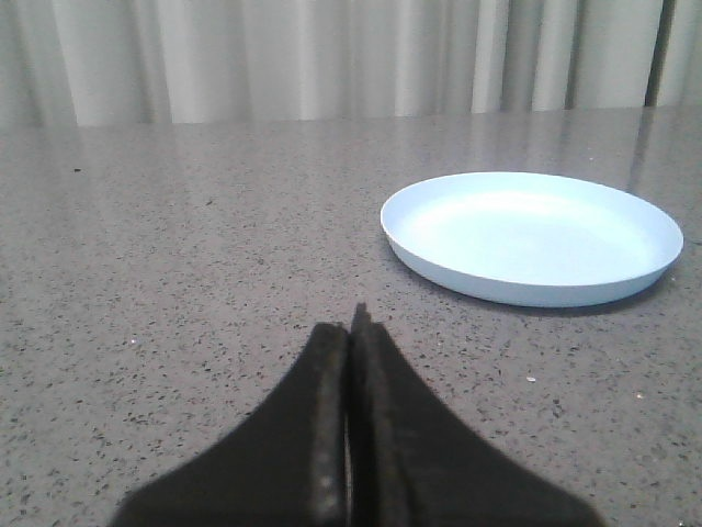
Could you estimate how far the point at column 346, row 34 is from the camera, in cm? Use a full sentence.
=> From the viewpoint of this photo, the point at column 346, row 34 is 72.6 centimeters away.
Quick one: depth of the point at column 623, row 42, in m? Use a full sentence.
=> The camera is separated from the point at column 623, row 42 by 0.740 meters.
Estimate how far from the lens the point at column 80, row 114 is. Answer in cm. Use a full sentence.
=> Measured from the camera, the point at column 80, row 114 is 72.8 centimeters away.
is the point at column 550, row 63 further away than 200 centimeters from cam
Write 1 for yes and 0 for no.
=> 0
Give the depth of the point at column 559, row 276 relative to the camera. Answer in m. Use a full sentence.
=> Looking through the camera, the point at column 559, row 276 is about 0.322 meters away.
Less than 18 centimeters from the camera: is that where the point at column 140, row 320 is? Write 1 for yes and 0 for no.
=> 0
